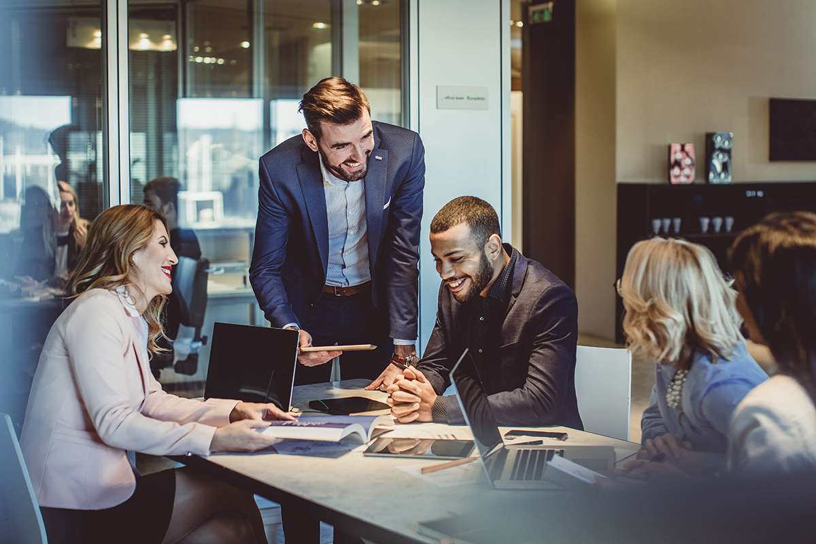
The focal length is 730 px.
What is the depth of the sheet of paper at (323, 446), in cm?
181.2
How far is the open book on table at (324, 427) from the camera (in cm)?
184.2
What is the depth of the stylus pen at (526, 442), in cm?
178.3
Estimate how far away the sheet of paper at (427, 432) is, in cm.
193.4
